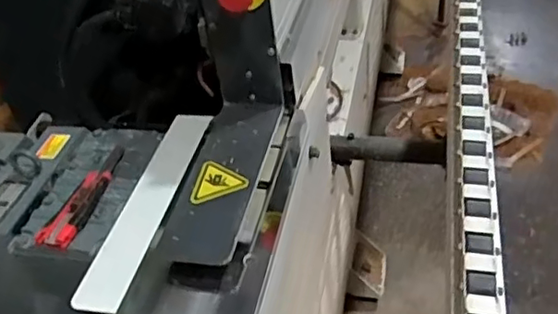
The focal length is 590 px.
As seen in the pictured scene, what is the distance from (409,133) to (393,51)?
1.730ft

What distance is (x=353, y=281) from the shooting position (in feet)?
5.51

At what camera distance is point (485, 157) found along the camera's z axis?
0.68m

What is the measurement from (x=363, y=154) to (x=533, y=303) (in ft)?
2.80

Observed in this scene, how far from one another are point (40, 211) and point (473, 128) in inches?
21.28

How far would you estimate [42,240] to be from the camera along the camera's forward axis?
2.194ft

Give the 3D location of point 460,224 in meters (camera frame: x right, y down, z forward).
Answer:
(0.188, 0.070, 0.611)

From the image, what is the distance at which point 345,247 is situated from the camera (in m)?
1.26

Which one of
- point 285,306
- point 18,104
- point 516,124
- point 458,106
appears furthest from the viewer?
point 516,124

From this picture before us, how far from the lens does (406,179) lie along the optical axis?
2.05 meters

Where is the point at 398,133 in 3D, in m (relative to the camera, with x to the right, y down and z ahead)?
(0.470, -0.093, 2.323)

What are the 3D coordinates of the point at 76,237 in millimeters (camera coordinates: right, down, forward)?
(-231, 92, 674)

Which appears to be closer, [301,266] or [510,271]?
[301,266]

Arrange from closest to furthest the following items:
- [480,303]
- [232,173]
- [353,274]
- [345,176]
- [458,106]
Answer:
[480,303]
[232,173]
[458,106]
[345,176]
[353,274]

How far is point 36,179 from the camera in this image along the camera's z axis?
2.487ft

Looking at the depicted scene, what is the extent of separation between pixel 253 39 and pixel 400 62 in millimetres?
2093

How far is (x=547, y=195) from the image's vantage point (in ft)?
6.36

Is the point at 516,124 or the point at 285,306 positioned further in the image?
the point at 516,124

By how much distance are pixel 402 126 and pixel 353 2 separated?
88.2 cm

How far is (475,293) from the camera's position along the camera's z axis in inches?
21.23

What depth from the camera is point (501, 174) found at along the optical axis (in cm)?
209.3

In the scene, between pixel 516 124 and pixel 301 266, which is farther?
pixel 516 124

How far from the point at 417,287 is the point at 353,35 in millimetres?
735
